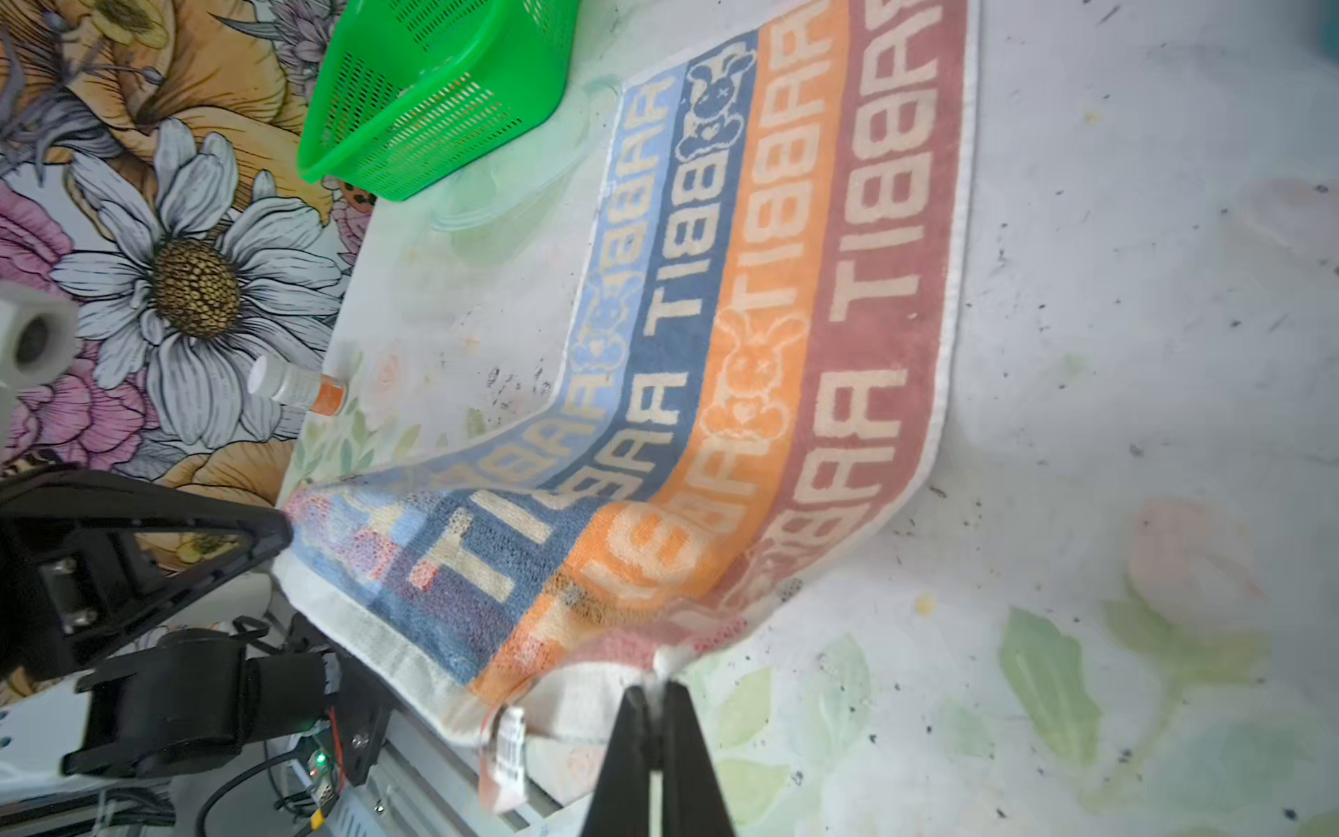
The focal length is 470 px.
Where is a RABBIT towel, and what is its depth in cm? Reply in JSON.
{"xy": [593, 545], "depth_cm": 18.6}
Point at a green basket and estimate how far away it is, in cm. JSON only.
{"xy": [443, 77], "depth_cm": 38.1}
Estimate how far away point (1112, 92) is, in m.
0.213
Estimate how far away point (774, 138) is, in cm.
30.8
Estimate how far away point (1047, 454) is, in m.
0.198
